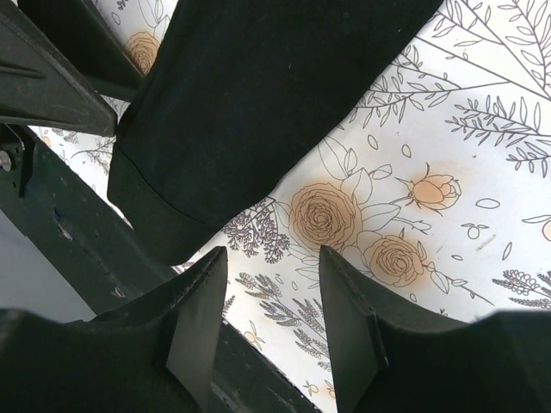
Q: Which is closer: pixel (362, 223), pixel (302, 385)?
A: Pixel (362, 223).
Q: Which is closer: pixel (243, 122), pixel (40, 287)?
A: Pixel (243, 122).
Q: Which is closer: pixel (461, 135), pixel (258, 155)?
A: Pixel (461, 135).
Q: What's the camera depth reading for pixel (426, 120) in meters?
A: 0.143 m.
